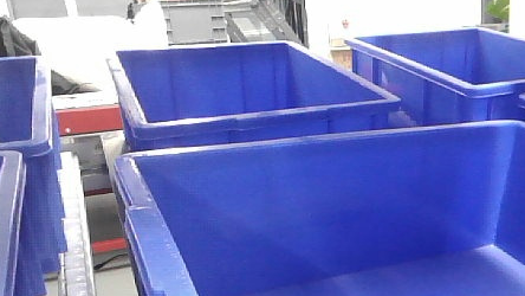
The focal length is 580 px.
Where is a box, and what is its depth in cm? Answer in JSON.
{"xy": [242, 85], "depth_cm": 109.7}
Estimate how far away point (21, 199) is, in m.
0.483
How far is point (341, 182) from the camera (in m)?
0.641
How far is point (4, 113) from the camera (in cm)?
87.6
